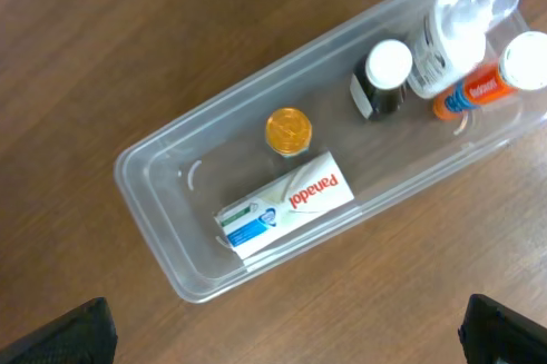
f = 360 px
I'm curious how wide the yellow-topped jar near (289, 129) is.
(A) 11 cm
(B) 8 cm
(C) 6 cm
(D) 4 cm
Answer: (D) 4 cm
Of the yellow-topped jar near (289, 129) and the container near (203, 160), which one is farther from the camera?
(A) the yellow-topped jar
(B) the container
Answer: (B) the container
